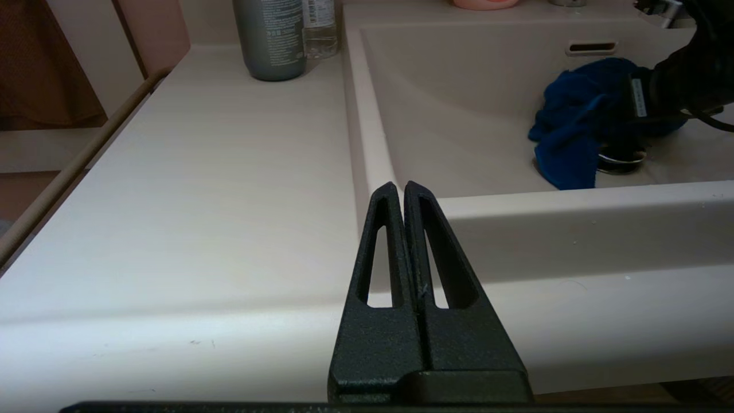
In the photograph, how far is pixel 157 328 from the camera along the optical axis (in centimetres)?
19.1

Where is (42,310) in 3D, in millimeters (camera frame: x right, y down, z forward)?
(-183, 54, 207)

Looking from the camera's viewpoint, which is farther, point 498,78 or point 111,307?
point 498,78

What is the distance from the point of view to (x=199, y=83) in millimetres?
431

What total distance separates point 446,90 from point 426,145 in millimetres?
102

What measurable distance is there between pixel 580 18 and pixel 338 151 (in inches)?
14.56

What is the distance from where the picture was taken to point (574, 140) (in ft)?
1.307

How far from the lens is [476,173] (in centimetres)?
39.9

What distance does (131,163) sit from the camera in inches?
12.24

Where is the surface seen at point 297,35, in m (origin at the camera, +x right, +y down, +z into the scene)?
(-0.079, -0.200, 0.417)

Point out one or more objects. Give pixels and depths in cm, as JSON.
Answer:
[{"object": "towel", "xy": [579, 127], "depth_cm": 39.6}]

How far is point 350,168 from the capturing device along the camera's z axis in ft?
1.017

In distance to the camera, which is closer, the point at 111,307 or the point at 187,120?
the point at 111,307

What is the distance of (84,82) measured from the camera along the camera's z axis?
21.29 inches

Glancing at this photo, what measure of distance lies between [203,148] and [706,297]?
0.377m

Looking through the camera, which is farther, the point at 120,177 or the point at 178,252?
the point at 120,177

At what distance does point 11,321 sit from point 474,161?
400 mm

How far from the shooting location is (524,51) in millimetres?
458
